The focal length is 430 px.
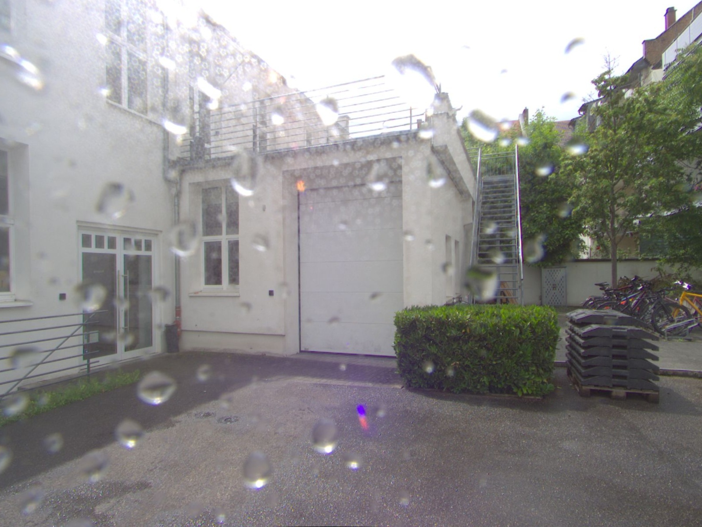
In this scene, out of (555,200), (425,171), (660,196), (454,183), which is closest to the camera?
(425,171)

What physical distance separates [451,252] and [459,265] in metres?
1.73

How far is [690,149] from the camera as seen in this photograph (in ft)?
39.1

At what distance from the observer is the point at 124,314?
8361 millimetres

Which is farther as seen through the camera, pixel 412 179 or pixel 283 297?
pixel 283 297

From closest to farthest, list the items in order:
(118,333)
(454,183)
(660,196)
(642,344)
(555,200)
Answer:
1. (642,344)
2. (118,333)
3. (454,183)
4. (660,196)
5. (555,200)

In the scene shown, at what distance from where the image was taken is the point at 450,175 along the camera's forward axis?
32.7 feet

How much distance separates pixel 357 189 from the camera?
8.88 m

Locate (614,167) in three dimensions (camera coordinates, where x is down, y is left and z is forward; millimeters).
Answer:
(-2669, -7680, 13121)

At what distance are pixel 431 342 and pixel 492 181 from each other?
10612 millimetres

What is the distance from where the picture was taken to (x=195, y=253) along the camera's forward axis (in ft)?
31.5

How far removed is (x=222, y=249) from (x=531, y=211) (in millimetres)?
12137

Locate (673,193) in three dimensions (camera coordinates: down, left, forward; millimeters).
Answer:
(-1875, -8965, 12614)

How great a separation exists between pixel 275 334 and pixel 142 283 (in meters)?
3.50

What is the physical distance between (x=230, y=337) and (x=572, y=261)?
13.8 metres

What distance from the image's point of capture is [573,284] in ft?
56.3

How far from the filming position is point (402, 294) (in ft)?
28.0

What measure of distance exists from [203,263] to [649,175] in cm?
1120

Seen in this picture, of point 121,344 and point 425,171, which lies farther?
point 121,344

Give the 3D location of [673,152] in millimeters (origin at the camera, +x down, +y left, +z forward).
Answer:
(-2943, -8860, 12508)

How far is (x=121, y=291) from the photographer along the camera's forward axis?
8.29 m

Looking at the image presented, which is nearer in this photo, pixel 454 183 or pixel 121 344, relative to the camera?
pixel 121 344

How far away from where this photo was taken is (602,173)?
41.5ft
